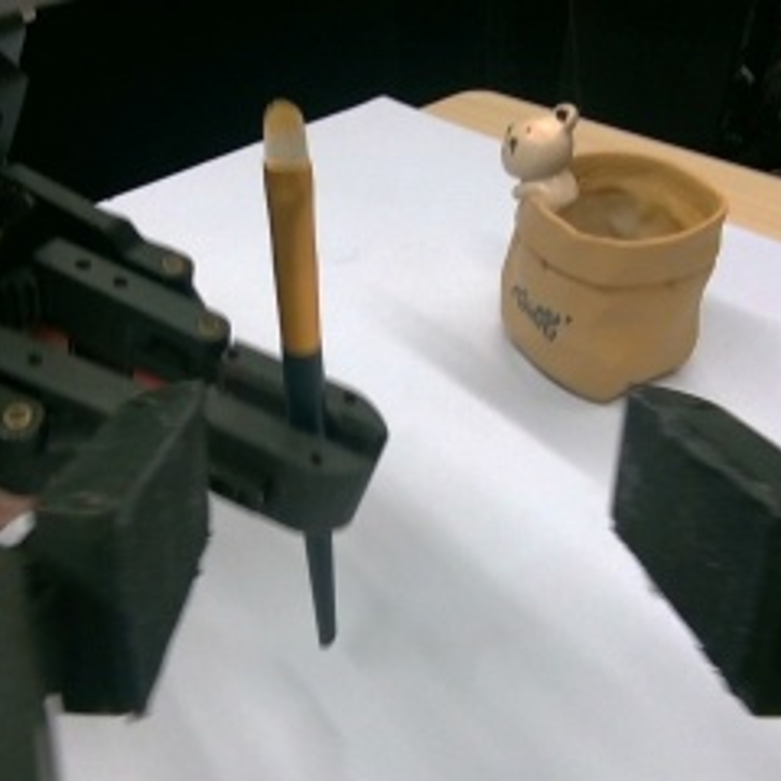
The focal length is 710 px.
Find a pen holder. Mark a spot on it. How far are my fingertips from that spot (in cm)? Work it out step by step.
Where the fingertips would meet: at (408, 444), depth ~ 11.2 cm
Pen holder: at (610, 258), depth ~ 24.5 cm
Forward = object depth - fingertip depth = 24.5 - 11.2 = 13.3 cm
Right of the fingertips ~ 8.1 cm
Down from the fingertips ~ -5.4 cm
Total distance = sqrt(forward**2 + right**2 + down**2) = sqrt(13.3**2 + 8.1**2 + (-5.4)**2) = 16.5 cm
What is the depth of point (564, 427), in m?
0.282
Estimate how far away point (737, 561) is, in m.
0.075
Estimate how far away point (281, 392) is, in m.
0.149
